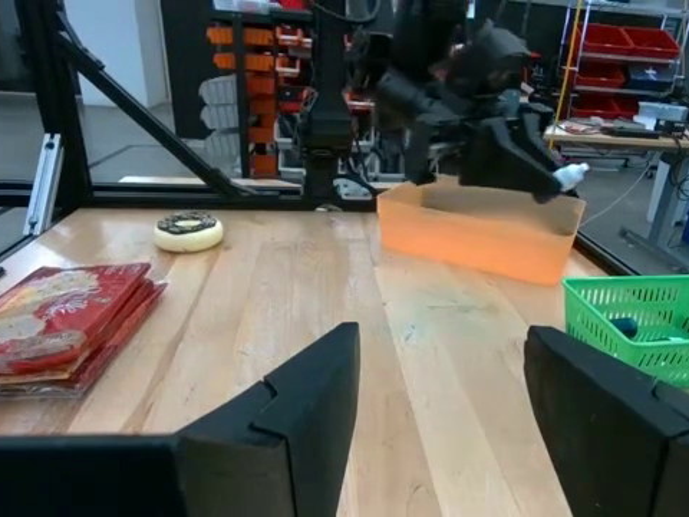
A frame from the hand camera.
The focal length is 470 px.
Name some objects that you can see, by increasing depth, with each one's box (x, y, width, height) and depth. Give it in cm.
- orange storage bin: [245, 75, 31, 21], 254.0 cm
- orange storage bin: [207, 27, 26, 18], 256.1 cm
- orange storage bin: [250, 98, 26, 17], 260.9 cm
- red storage bin: [613, 96, 26, 23], 340.5 cm
- red storage bin: [571, 95, 48, 24], 342.8 cm
- red storage bin: [573, 23, 61, 32], 348.2 cm
- red storage bin: [576, 62, 50, 26], 350.3 cm
- red storage bin: [623, 27, 57, 32], 351.7 cm

